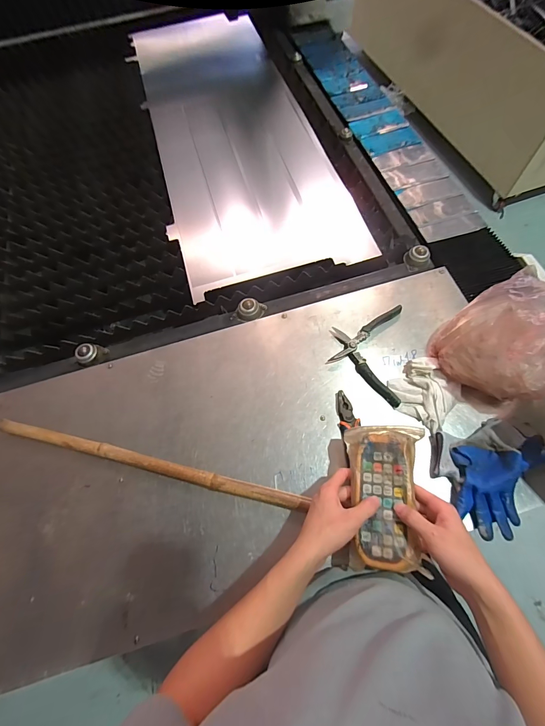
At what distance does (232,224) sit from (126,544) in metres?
0.72

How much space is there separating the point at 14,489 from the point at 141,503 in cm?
25.1

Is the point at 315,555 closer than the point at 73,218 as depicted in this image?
Yes

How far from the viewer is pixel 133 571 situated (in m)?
0.56

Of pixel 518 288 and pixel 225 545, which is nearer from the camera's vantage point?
pixel 518 288

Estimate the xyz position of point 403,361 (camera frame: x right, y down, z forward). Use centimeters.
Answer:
(27.1, -0.2, 68.1)

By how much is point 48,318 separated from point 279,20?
1267 mm

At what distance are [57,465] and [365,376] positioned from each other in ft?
2.01

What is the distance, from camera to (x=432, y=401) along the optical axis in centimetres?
61.9

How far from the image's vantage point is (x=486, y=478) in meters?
0.55

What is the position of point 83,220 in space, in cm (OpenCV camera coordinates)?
(-50.6, -38.4, 89.0)

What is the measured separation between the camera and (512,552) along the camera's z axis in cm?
125.2

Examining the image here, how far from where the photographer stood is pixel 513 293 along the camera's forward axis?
1.623 ft

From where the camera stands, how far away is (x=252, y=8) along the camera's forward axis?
43.91 inches

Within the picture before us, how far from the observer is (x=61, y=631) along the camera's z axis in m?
0.53

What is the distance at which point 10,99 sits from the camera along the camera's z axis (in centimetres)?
103.6

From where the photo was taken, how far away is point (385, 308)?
0.73m

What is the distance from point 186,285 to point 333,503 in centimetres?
57.9

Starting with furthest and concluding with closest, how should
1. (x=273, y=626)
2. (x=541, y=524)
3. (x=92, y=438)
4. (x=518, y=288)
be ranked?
1. (x=541, y=524)
2. (x=92, y=438)
3. (x=518, y=288)
4. (x=273, y=626)

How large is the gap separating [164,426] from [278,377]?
24.7cm

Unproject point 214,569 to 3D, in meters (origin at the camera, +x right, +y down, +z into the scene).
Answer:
(-0.096, 0.342, 0.553)

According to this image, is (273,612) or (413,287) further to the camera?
(413,287)

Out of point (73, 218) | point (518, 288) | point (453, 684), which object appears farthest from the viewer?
point (73, 218)
